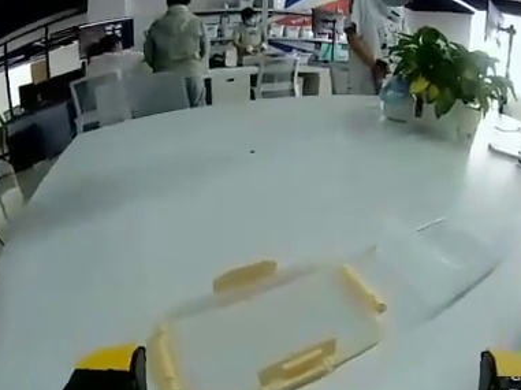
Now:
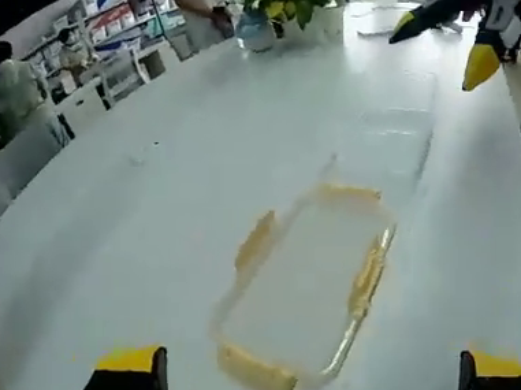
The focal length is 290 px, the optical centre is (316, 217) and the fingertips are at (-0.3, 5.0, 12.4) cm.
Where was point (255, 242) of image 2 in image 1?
[246, 277]
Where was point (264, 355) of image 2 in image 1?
[181, 364]
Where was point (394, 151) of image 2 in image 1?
[430, 274]
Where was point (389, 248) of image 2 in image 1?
[350, 359]
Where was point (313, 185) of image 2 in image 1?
[337, 261]
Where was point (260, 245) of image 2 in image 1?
[250, 283]
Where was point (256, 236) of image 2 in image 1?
[250, 271]
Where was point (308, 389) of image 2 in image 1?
out of view
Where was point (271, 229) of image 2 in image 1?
[269, 275]
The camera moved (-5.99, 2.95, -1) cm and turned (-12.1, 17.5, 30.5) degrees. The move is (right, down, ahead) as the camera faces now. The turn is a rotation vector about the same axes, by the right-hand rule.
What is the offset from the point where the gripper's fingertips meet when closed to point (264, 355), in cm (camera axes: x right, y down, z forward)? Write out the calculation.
Same point in image 1: (181, 364)
Lens distortion: large, but it has little effect on this depth
Corrected for the turn = (181, 364) rotated by (12.1, -17.5, -30.5) degrees = (171, 383)
Disparity in x = 171 - 264 = -93 px
Pixels from centre = 171 - 316 = -145 px
Depth = (focal length * move right - pixels from centre * move ahead) / disparity = (290 * (-5.99) - (-145) * (-1)) / (-93) = (-1737.1 - 145) / (-93) = -1882.1 / (-93) = 20.2 cm
Right of the camera ~ -4.0 cm
Down from the camera ~ 10.5 cm
Offset = (right, down, depth) - fingertips = (-4.0, 10.5, 20.2) - (-0.3, 5.0, 12.4) = (-3.7, 5.5, 7.8) cm
Would the fingertips close on that exact spot? no
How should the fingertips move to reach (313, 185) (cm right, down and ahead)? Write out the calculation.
Same point in image 1: (337, 261)
Lens distortion: small
Corrected for the turn = (337, 261) rotated by (12.1, -17.5, -30.5) degrees = (255, 209)
Disparity in x = 255 - 313 = -58 px
Pixels from centre = 255 - 316 = -61 px
Depth = (focal length * move right - pixels from centre * move ahead) / disparity = (290 * (-5.99) - (-61) * (-1)) / (-58) = (-1737.1 - 61) / (-58) = -1798.1 / (-58) = 31.0 cm
Right of the camera = (x - centre x) * depth / focal length = (313 - 316) * 31.0 / 290 = -0.3 cm
Down from the camera = (y - centre y) * depth / focal length = (185 - 217) * 31.0 / 290 = -3.4 cm
Offset = (right, down, depth) - fingertips = (-0.3, -3.4, 31.0) - (-0.3, 5.0, 12.4) = (0.0, -8.4, 18.6) cm
Would the fingertips close on that exact spot? no
